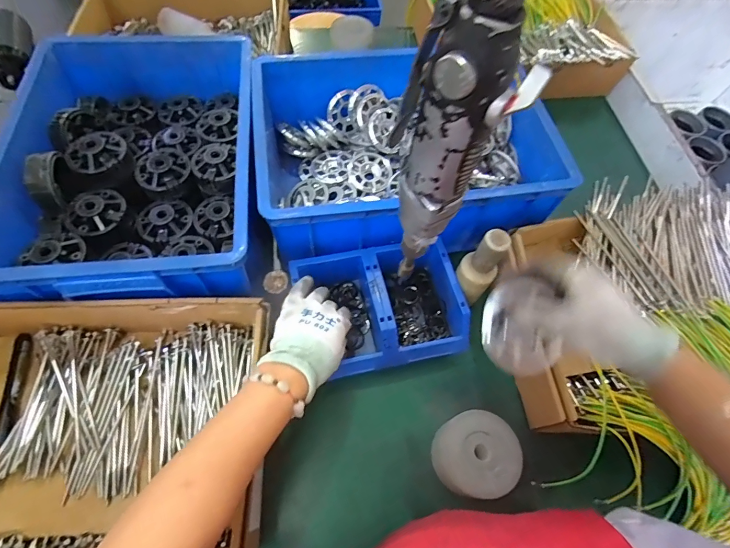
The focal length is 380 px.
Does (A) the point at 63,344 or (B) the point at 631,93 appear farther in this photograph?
(B) the point at 631,93

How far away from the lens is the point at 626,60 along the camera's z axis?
0.694 meters

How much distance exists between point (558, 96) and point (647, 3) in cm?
37.2

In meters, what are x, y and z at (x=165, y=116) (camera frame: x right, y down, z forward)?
(-0.323, -0.256, 0.624)

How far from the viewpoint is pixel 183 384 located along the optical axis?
45.2cm

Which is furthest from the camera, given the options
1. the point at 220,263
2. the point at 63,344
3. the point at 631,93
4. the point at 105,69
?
the point at 631,93

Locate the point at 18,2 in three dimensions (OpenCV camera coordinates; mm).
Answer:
(-726, -569, 807)

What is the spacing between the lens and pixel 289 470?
0.468 metres

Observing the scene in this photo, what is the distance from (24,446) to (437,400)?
47.7 centimetres

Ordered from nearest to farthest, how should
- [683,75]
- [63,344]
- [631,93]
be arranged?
[63,344]
[631,93]
[683,75]

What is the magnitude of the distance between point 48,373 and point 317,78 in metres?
0.545

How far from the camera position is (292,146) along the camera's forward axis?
0.655 meters

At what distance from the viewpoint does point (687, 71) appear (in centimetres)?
108.2

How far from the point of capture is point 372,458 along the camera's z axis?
0.474 meters

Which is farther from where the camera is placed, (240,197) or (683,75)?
(683,75)

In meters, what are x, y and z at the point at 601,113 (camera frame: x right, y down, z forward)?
(0.480, -0.327, 0.782)

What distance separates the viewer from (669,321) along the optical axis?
48.3 cm

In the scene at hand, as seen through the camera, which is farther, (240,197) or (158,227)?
(158,227)

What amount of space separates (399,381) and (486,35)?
17.51 inches

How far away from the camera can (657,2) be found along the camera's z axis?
0.903 meters

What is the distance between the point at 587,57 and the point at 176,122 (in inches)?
28.29

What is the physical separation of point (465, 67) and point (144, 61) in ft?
2.137

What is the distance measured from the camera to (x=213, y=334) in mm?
479
